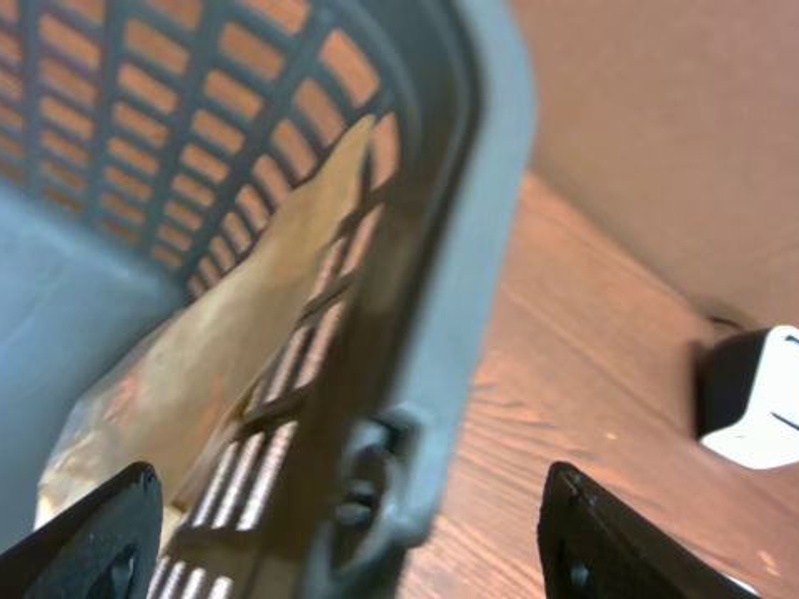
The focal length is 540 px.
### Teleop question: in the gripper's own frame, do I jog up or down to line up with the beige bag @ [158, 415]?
You'd move down.

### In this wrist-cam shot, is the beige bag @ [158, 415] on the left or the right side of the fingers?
For the beige bag @ [158, 415], it's left.

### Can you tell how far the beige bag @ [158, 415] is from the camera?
Close to 17.0 cm.

